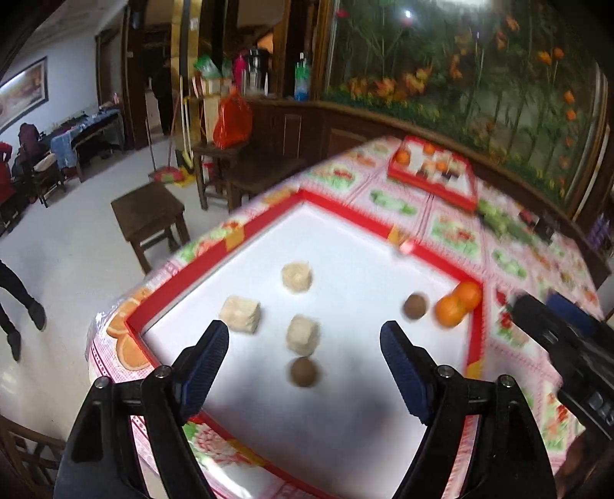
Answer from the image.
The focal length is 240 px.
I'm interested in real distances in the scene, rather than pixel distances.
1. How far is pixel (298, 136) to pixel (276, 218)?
1216mm
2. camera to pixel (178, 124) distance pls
1480mm
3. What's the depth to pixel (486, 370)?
160mm
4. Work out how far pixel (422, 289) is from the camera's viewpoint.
222mm
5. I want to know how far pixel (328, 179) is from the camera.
361mm
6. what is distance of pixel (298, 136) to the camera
1265mm
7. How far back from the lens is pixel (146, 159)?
2124mm
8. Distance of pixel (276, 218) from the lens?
260mm
